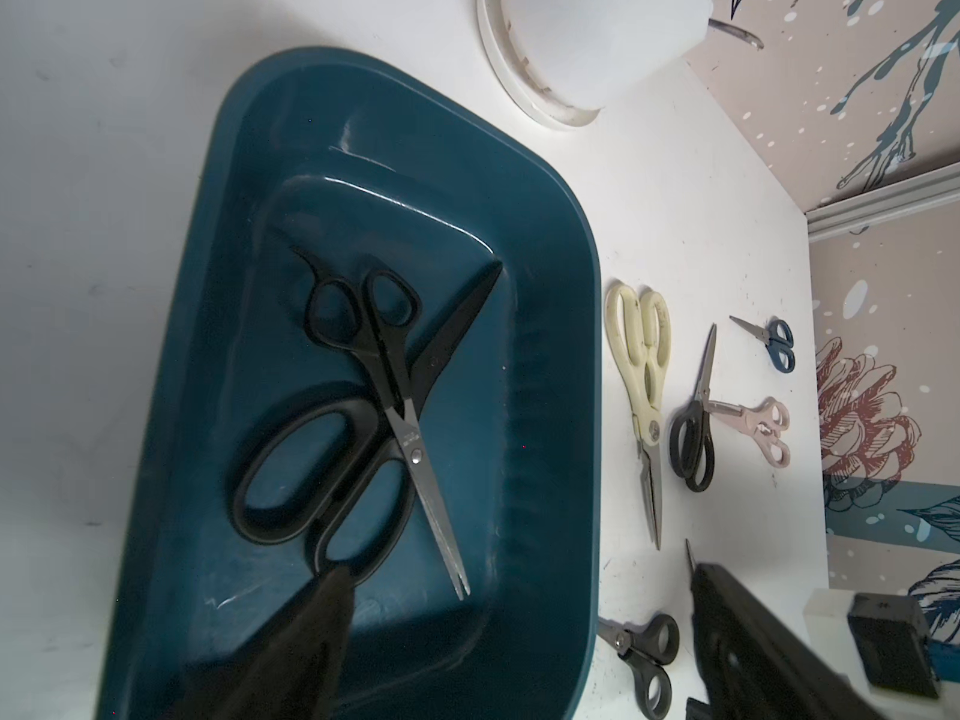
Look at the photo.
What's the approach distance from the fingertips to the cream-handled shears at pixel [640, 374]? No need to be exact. Estimated 22 cm.
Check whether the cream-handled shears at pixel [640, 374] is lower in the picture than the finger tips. No.
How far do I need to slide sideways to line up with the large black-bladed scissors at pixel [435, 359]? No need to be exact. About 5 cm left.
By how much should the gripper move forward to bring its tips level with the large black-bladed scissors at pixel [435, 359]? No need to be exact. Around 12 cm forward.
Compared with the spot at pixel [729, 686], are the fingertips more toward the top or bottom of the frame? The fingertips are nearer the top of the frame than the spot at pixel [729, 686].
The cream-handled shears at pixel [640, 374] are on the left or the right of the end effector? The cream-handled shears at pixel [640, 374]? right.
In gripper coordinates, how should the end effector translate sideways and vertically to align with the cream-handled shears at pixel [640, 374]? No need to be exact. It's 9 cm right and 7 cm down in the gripper's frame.
